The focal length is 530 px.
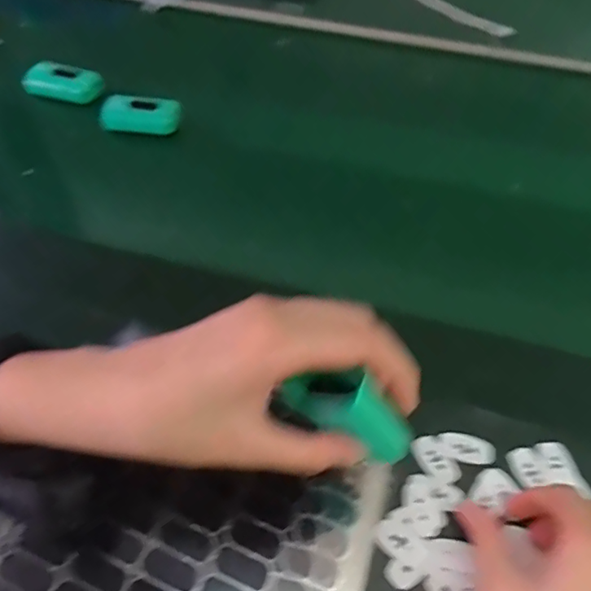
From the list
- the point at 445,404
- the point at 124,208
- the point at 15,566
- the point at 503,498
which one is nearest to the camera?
the point at 15,566

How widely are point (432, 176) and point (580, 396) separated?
0.283 meters

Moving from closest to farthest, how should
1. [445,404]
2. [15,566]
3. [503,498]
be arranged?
[15,566]
[503,498]
[445,404]

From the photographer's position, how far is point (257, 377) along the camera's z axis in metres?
0.208

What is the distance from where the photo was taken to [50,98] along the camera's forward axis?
1.754 ft

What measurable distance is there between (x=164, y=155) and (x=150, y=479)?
34.3 cm

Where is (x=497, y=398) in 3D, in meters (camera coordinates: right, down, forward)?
(0.150, 0.077, 0.397)

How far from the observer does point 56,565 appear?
0.276 metres

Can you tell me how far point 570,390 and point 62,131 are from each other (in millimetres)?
494

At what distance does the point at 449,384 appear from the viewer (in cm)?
40.0

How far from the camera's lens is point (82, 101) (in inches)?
21.22

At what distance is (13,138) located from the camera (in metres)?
0.511

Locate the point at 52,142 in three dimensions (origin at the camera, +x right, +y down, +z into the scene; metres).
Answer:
(-0.231, -0.144, 0.507)

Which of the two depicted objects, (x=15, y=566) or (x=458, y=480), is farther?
(x=458, y=480)

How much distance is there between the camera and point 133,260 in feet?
1.397

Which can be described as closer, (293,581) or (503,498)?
(293,581)

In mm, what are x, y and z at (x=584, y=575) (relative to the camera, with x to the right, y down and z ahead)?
(126, 122, 230)

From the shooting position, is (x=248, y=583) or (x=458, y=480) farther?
(x=458, y=480)

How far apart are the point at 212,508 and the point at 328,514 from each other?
67 mm

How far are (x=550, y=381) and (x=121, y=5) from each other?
0.662 m

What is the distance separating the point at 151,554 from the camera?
0.926 ft

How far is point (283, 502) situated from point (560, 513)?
14.4 cm

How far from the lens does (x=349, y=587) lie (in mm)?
284
